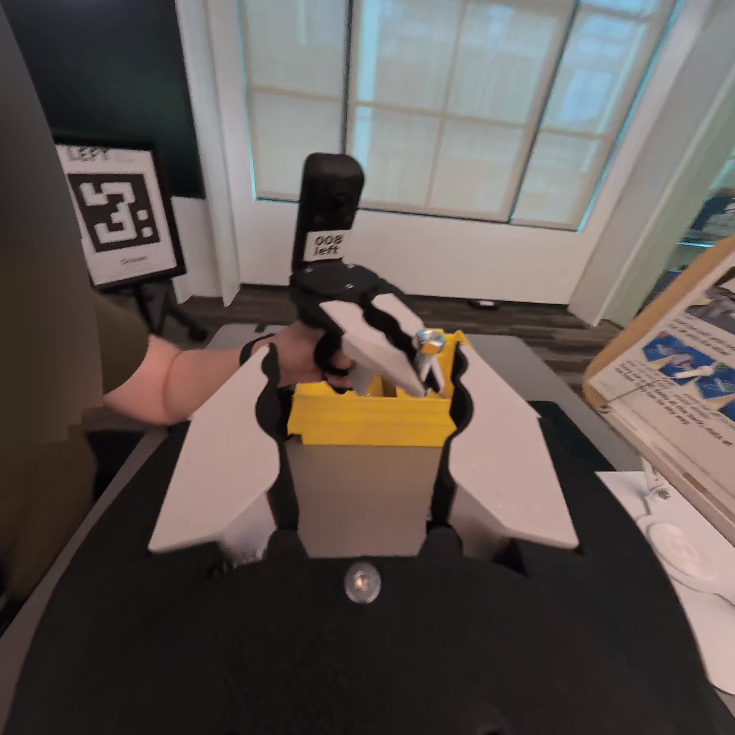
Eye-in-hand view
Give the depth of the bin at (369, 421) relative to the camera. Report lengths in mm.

425 millimetres

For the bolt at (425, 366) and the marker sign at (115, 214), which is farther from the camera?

The marker sign

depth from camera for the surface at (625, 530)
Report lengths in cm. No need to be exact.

6 centimetres

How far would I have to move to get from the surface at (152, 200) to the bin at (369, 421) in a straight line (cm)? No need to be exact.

77 centimetres

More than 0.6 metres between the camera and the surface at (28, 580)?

No

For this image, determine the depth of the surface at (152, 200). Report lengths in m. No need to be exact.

0.74 metres

